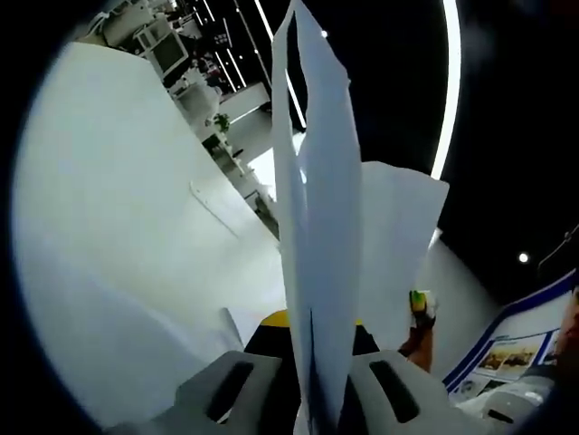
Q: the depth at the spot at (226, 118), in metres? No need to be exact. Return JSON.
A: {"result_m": 2.97}
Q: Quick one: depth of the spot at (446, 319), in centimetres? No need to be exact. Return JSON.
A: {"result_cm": 171}
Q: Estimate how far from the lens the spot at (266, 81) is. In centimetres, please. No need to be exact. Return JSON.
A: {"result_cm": 445}
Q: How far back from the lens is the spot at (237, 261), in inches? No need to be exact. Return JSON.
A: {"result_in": 17}
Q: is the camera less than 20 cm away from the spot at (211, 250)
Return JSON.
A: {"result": false}
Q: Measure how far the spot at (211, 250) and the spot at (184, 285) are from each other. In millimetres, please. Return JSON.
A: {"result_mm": 147}
